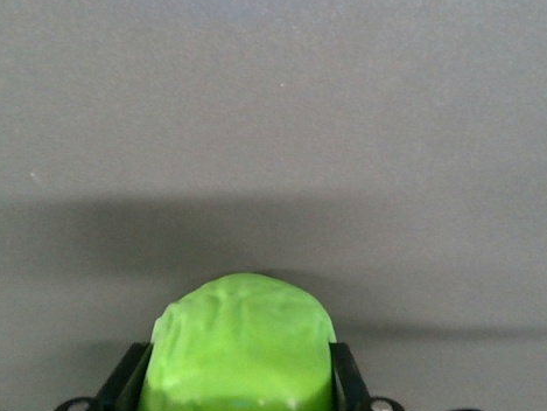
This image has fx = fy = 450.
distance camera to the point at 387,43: 15 cm
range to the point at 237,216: 16 cm
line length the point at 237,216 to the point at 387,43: 8 cm
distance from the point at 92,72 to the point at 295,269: 10 cm
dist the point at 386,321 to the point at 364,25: 11 cm
